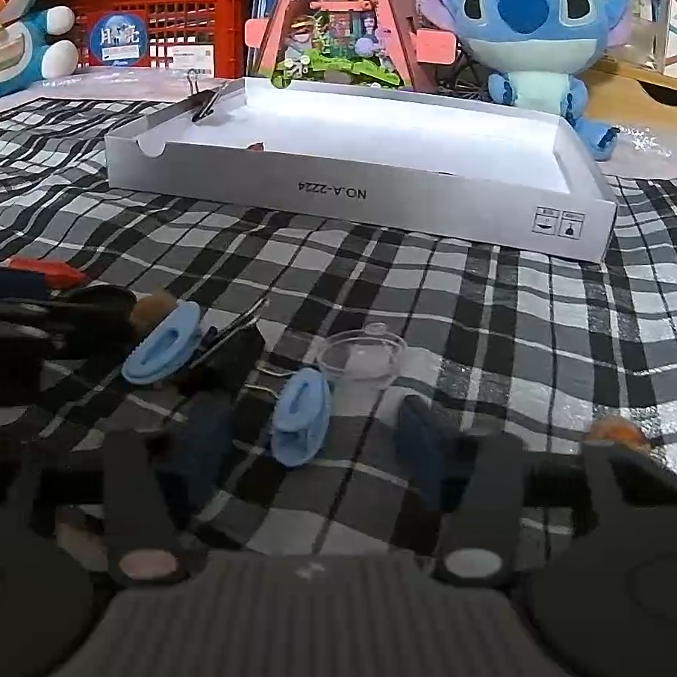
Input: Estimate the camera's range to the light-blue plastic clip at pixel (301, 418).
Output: 6.4 inches
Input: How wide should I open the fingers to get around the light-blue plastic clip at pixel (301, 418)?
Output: 0.7 inches
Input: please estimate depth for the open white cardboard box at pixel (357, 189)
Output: 11.5 inches
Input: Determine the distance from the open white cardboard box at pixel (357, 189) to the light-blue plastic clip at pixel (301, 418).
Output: 6.2 inches
